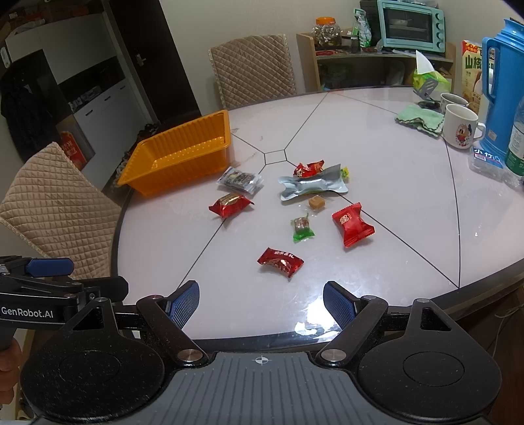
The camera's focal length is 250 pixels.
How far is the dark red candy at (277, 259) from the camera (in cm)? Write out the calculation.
Real span: about 5.4 cm
Endpoints: (263, 252), (298, 270)
Span in the image = sqrt((298 - 263)^2 + (270 - 252)^2) = 39 px
Distance from the camera = focal length * real span / span in the image = 250 * 5.4 / 39 = 34.6 cm
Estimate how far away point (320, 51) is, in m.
0.998
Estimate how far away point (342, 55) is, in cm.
94.8
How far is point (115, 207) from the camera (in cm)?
100.6
